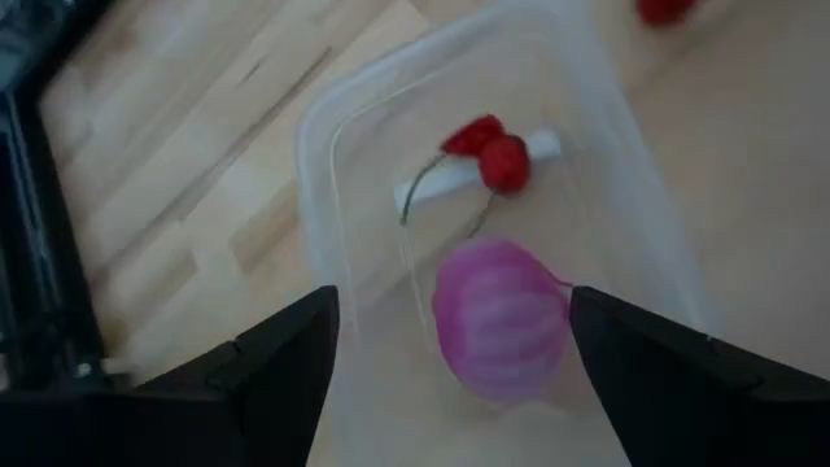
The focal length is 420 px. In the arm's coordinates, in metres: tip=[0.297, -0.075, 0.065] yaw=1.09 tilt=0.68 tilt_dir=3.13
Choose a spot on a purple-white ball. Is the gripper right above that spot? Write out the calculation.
Purple-white ball: at (501, 319)
Spot straight below the gripper: (480, 316)
Gap right in the picture ≈ 0.006 m
Gap up in the picture ≈ -0.001 m
Picture right, in the arm's axes = (cos(yaw), sin(yaw)) = (cos(1.09), sin(1.09)) = (0.462, 0.887)
Picture up, in the arm's axes = (-sin(yaw), cos(yaw)) = (-0.887, 0.462)
Move = gap right × picture right + gap up × picture up = 0.006 × (0.462, 0.887) + (-0.001) × (-0.887, 0.462) = (0.004, 0.005) m
Target = tip + move = (0.297, -0.075) + (0.004, 0.005) = (0.301, -0.070) m
Distance to move = √(0.004² + 0.005²) = 0.006 m
Lined up (within 0.02 m)? 0.006 < 0.02, so yes
